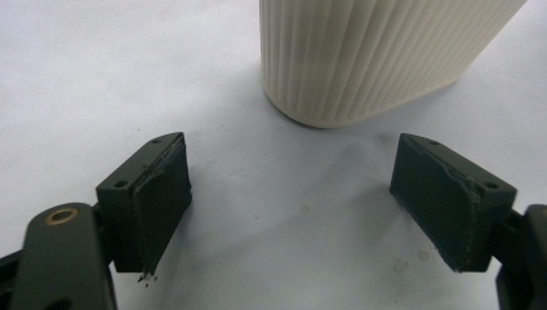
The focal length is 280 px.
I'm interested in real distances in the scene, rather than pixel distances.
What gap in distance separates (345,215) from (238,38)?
9.9cm

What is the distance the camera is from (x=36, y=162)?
0.365ft

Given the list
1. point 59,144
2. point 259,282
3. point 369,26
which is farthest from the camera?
point 59,144

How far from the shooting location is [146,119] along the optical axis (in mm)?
120

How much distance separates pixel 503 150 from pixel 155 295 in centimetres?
14.4

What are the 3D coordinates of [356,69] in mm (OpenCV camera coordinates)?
(26, -27, 87)

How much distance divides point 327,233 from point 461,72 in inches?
3.70

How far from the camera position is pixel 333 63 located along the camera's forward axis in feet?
0.279

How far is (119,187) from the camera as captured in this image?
0.063 m

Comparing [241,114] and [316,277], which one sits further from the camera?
[241,114]

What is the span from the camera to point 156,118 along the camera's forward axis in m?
0.120

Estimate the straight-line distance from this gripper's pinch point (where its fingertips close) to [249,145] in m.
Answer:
0.021

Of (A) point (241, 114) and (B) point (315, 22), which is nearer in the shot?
(B) point (315, 22)

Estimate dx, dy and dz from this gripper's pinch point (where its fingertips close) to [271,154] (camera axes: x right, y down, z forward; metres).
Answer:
(-0.011, -0.002, 0.002)

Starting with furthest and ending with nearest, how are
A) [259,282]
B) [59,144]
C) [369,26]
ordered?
[59,144], [259,282], [369,26]

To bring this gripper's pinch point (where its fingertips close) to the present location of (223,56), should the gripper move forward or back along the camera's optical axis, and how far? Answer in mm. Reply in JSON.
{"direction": "forward", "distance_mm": 24}

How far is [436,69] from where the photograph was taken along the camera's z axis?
0.358 feet

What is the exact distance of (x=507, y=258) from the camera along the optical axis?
63 millimetres

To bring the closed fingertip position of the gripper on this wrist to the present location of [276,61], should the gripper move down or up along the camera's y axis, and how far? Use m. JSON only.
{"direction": "up", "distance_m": 0.035}

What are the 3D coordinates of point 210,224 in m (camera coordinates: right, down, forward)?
(-0.023, 0.025, 0.102)

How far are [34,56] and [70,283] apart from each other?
0.454ft

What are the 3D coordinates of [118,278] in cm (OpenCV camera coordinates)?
(-5.1, 4.1, 9.2)

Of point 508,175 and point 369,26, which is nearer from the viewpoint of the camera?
point 369,26

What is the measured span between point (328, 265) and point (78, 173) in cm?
10.2

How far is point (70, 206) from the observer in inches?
2.54

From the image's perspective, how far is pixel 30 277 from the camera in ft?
0.156
